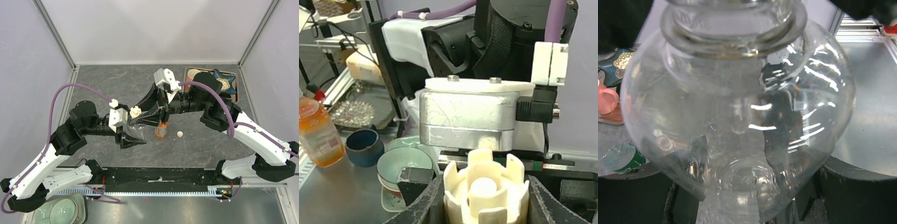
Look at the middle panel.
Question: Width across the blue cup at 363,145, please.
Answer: 8.7 centimetres

